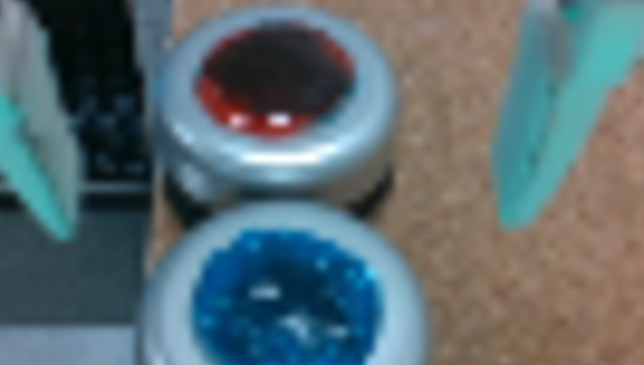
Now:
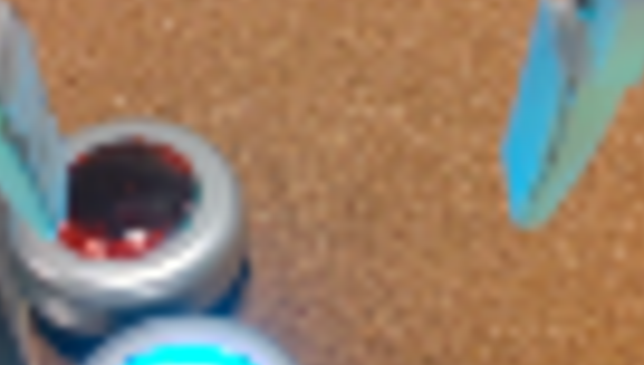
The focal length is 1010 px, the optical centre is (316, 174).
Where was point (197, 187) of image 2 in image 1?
[352, 83]
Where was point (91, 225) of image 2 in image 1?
[239, 100]
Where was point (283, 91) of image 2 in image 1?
[466, 19]
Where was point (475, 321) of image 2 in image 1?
[621, 292]
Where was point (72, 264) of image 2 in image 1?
[213, 135]
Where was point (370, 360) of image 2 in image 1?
[496, 305]
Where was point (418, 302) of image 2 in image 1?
[562, 258]
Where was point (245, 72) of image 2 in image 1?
out of view
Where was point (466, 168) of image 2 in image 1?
out of view
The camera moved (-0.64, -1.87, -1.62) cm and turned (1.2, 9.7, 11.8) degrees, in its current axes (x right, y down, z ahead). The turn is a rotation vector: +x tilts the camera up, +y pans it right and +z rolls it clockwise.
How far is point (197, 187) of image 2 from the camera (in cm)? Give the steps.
Match in image 1: (352, 83)
Lens distortion: small
Corrected for the turn = (352, 83) rotated by (-1.2, -9.7, -11.8) degrees = (164, 116)
Shift in y = 116 − 187 = -71 px
Pixels from centre = 116 − 174 = -58 px
Depth = (focal length × move down − pixels from centre × move ahead) / shift = (1010 × (-1.87) − (-58) × (-1.62)) / (-71) = (-1888.7 − 93.96) / (-71) = -1982.66 / (-71) = 27.9 cm
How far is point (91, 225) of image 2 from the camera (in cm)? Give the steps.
Match in image 1: (239, 100)
Lens distortion: small
Corrected for the turn = (239, 100) rotated by (-1.2, -9.7, -11.8) degrees = (53, 155)
Shift in y = 155 − 225 = -70 px
Pixels from centre = 155 − 174 = -19 px
Depth = (focal length × move down − pixels from centre × move ahead) / shift = (1010 × (-1.87) − (-19) × (-1.62)) / (-70) = (-1888.7 − 30.78) / (-70) = -1919.48 / (-70) = 27.4 cm
